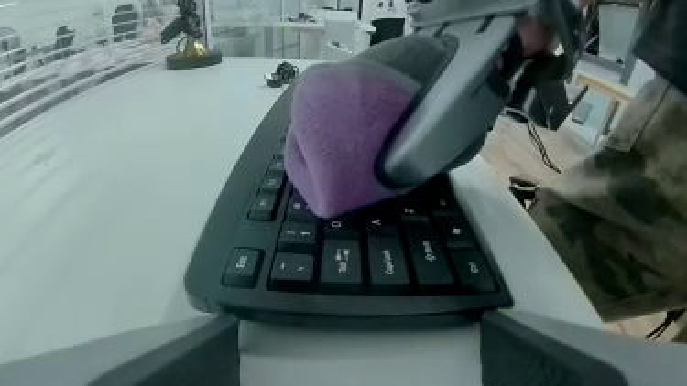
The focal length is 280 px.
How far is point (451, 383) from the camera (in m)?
0.089
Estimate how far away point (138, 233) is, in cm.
13.4
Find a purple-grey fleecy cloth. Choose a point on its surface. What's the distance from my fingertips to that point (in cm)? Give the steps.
Where the fingertips would meet: at (384, 311), depth ≈ 11.0 cm
Purple-grey fleecy cloth: at (352, 105), depth ≈ 12.5 cm
Ahead = object depth - fingertip depth = 12.5 - 11.0 = 1.5 cm
Right of the fingertips ≈ -1.4 cm
Down from the fingertips ≈ -9.0 cm
Total distance = √(ahead² + right² + down²) = √(1.5² + (-1.4)² + (-9.0)²) = 9.2 cm
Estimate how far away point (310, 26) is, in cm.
145.2
